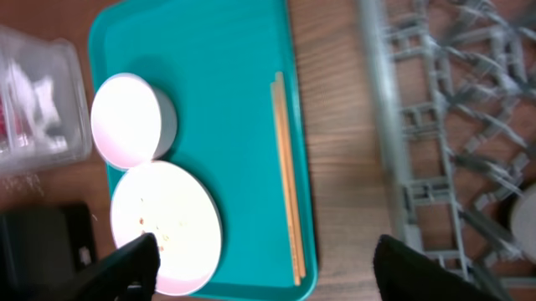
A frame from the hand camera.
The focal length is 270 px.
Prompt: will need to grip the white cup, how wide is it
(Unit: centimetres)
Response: 11.8 centimetres

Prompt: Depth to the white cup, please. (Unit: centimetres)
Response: 37.1 centimetres

